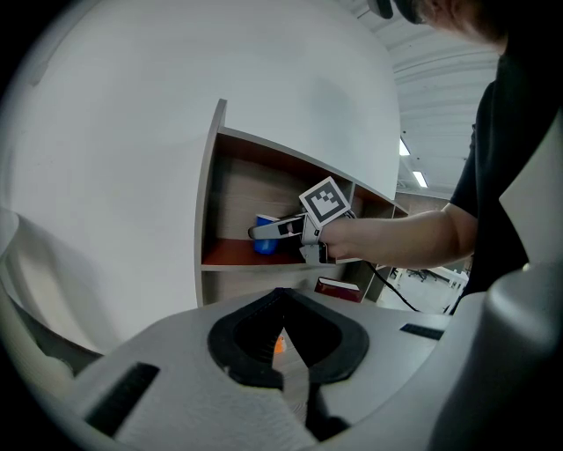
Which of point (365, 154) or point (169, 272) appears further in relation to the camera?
point (365, 154)

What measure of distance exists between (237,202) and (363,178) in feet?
1.724

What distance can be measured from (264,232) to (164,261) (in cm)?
28.5

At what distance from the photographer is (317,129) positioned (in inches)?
14.43

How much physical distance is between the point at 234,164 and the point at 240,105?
0.159m

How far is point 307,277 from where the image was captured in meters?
0.498

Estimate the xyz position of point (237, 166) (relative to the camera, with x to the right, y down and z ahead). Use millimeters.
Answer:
(-108, -140, 306)

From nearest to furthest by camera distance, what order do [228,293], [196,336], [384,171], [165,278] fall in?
[196,336]
[165,278]
[228,293]
[384,171]

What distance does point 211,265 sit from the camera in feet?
0.656

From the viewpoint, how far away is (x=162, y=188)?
0.788 ft

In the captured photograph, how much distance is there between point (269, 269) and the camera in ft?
0.835

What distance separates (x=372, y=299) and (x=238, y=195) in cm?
93.5

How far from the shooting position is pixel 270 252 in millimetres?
280

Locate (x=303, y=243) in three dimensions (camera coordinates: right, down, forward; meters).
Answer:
(0.039, 0.036, 0.231)

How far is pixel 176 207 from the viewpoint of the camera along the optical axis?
0.264 metres

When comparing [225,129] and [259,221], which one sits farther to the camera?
[259,221]

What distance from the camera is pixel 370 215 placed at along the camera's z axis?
52.7 cm

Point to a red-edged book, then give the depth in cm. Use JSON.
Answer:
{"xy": [339, 287], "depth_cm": 41.8}

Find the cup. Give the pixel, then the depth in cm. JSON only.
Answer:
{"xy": [264, 245], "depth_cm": 27.0}
